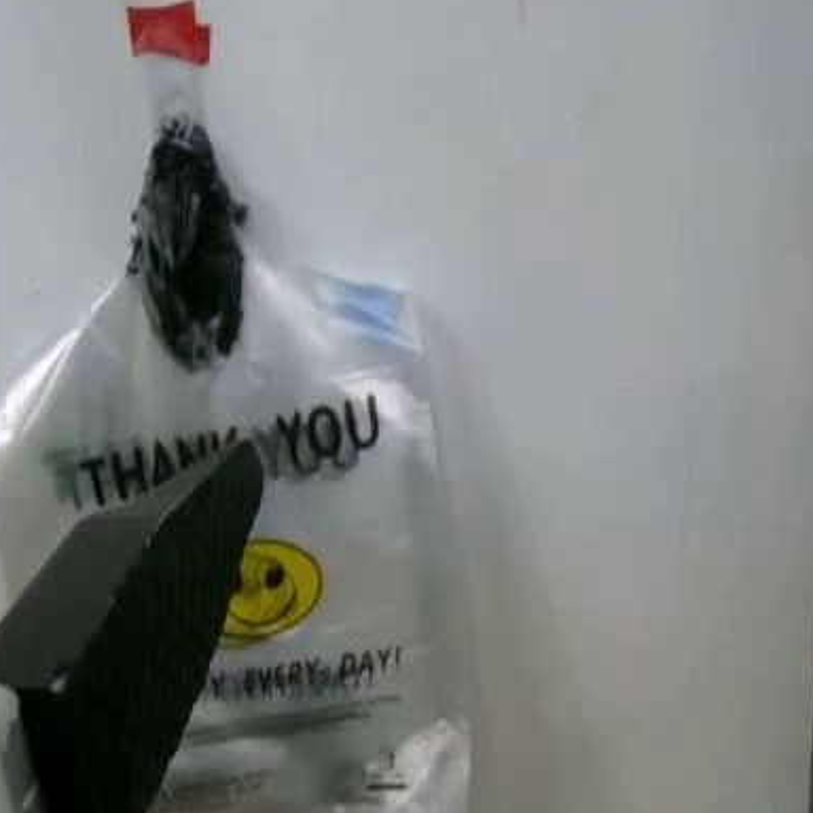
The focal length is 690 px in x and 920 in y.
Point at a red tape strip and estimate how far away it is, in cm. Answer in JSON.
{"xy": [168, 30], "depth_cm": 50.3}
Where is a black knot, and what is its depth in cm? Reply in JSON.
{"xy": [189, 244], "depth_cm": 49.4}
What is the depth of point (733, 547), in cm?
58.8
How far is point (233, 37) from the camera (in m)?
0.505
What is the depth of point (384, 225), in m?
0.532
